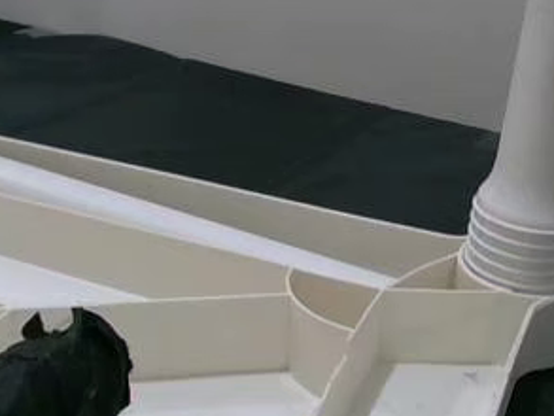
Q: Pixel x=348, y=250 is how far from the camera? In mm, please. Just the number.
A: 372
Q: Pixel x=173, y=212 is how far from the camera? In mm, please. Just the number.
A: 385
Q: Pixel x=197, y=329 is how far from the camera? In mm, please. Just the number.
A: 303
Q: Pixel x=254, y=275 is how far from the camera? In mm, please. Just the number.
A: 337
Q: Pixel x=380, y=239 is how far from the camera? In mm, please. Just the number.
A: 368
